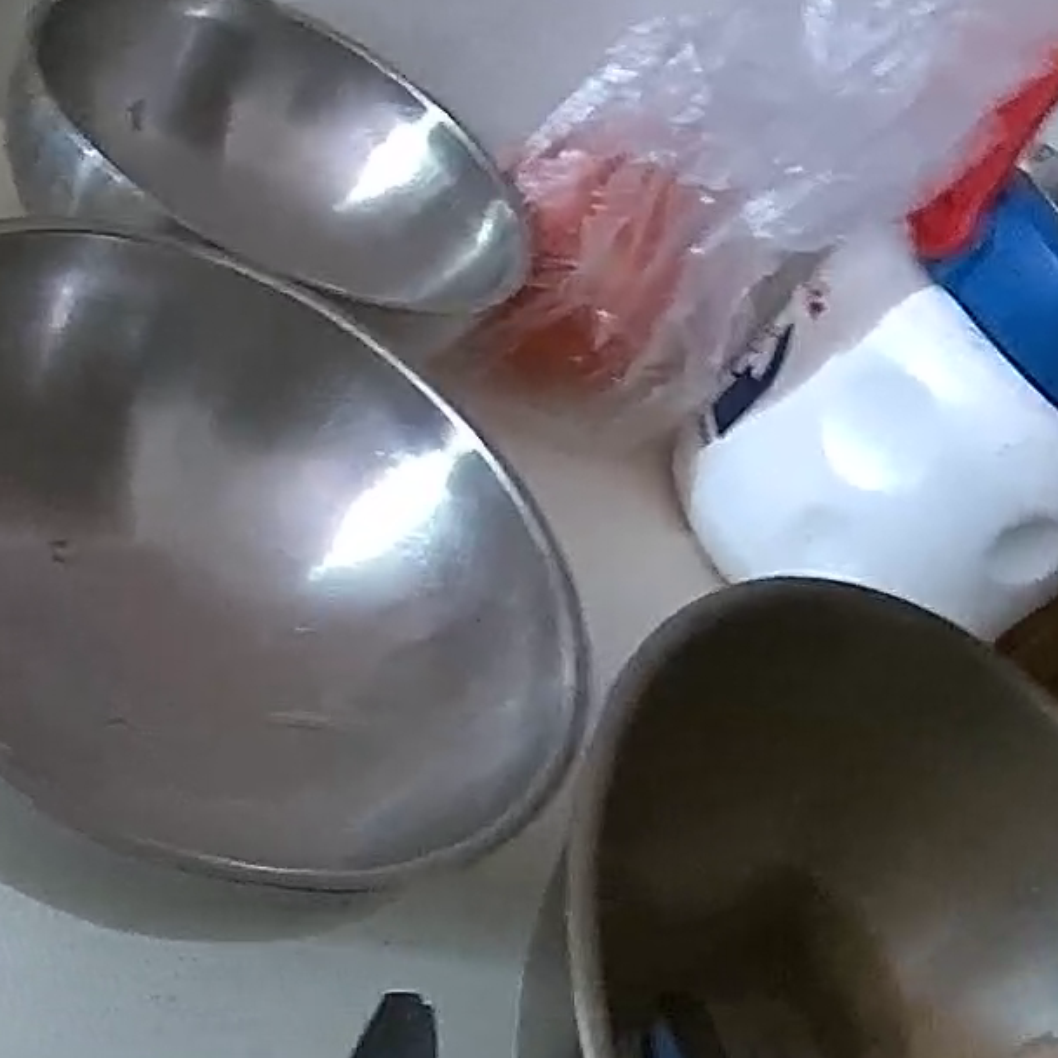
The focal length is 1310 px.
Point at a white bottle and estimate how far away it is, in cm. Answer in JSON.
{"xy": [876, 446], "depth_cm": 31.6}
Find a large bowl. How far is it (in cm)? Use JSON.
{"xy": [160, 589], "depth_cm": 20.4}
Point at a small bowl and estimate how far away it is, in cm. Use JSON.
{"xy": [171, 101], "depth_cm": 27.5}
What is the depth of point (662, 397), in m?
0.341
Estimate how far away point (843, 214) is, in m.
0.277
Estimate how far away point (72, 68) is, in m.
0.252
